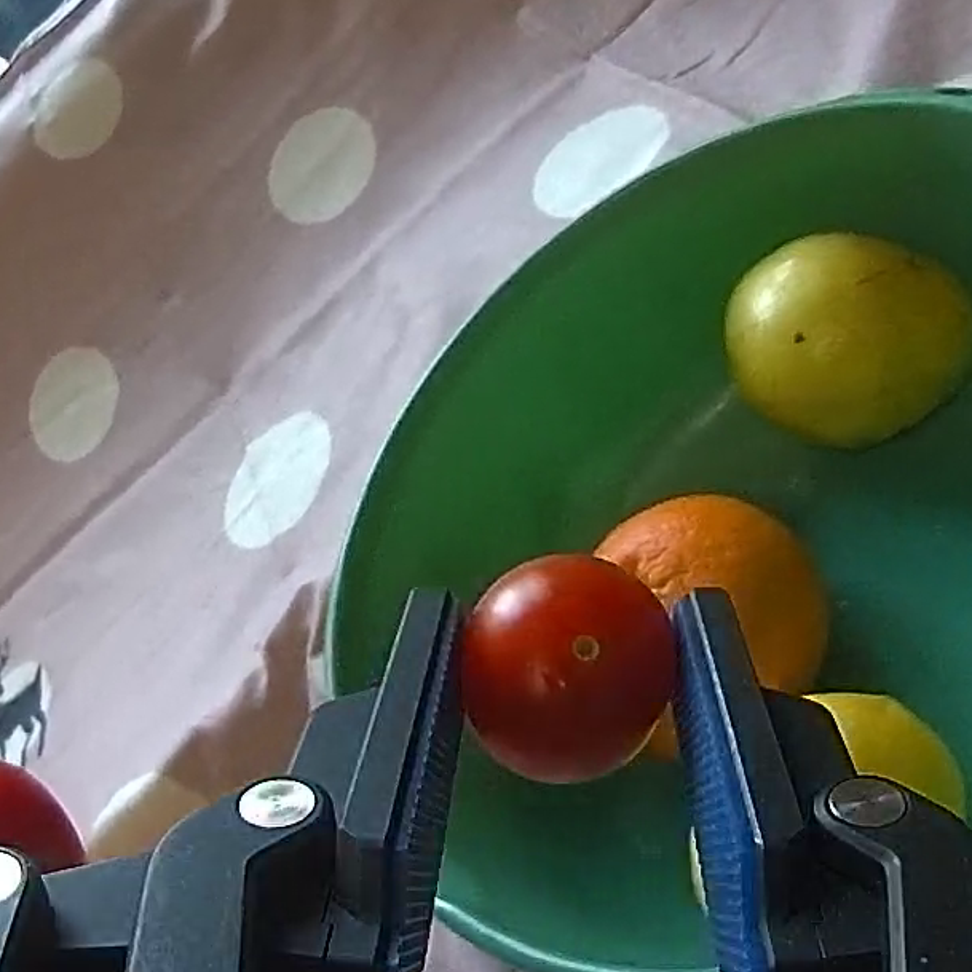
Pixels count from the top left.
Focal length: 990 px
Input: The red tomato near <570, 666> is not as close as the lemon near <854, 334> to which side edge of the photo, right or left?
Output: right
Input: If the lemon were pushed directly away from the centre of the photo, which way would it move in the image, left or right?
Output: right
Input: Of the lemon and the red tomato near <570, 666>, is the lemon the one that isn't nearer the camera?
Output: yes
